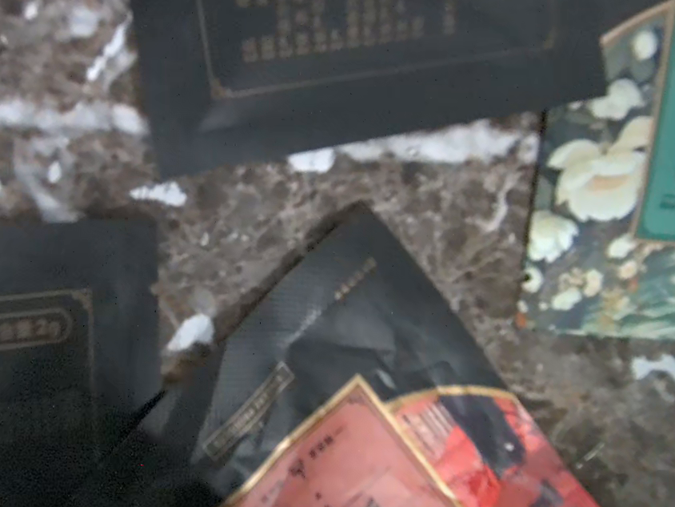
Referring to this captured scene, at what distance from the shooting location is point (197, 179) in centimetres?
8.6

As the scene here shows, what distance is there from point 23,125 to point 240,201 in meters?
0.04

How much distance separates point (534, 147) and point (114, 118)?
0.08 meters

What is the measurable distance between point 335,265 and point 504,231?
3.6 centimetres

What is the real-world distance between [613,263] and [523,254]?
0.81 inches

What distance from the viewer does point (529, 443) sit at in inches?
4.44

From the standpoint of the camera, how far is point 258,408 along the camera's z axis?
9.0 centimetres

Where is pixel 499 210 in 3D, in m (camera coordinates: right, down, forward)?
(0.029, -0.007, 0.111)

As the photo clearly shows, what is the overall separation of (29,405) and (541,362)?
3.79 inches

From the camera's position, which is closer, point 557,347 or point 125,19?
point 125,19

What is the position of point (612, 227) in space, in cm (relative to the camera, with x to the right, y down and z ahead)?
(5.2, -0.5, 11.9)

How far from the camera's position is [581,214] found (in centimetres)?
11.7

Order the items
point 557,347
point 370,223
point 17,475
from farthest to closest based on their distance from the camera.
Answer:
point 557,347
point 370,223
point 17,475

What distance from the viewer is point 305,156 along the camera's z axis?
9.4 centimetres

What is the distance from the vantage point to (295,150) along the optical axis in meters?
0.09

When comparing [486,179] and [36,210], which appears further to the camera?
[486,179]

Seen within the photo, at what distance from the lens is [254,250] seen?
3.57 inches

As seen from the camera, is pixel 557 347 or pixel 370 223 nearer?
pixel 370 223

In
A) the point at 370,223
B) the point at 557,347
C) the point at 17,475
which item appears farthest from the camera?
the point at 557,347

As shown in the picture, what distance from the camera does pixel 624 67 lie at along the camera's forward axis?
11.6 cm

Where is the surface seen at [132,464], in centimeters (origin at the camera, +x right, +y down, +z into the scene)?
(-3.3, 3.2, 8.1)

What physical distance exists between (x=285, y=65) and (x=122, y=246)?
3.7 cm

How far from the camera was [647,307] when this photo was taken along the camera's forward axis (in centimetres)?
12.7
